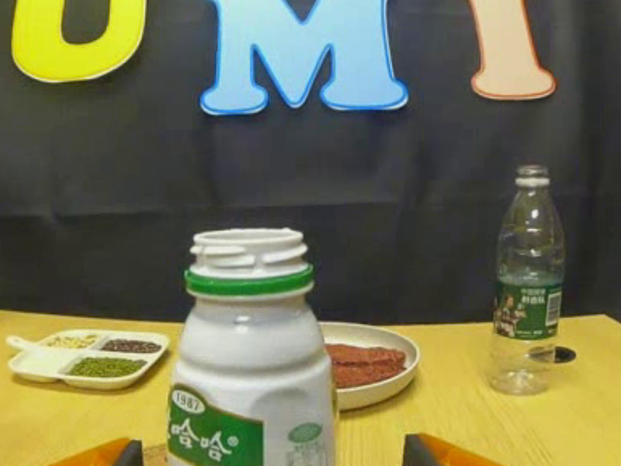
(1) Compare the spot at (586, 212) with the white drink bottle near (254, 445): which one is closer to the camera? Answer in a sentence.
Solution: Between the spot at (586, 212) and the white drink bottle near (254, 445), the one closer to the camera is the white drink bottle near (254, 445).
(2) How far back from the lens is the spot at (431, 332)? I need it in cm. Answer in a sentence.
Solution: The spot at (431, 332) lies at roughly 62.9 cm from the camera.
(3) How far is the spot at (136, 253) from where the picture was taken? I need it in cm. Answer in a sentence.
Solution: The distance from the camera to the spot at (136, 253) comes out to 80.0 cm.
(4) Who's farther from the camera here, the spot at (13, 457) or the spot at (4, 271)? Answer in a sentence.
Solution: Comparing the spot at (4, 271) and the spot at (13, 457), the more distant object is the spot at (4, 271).
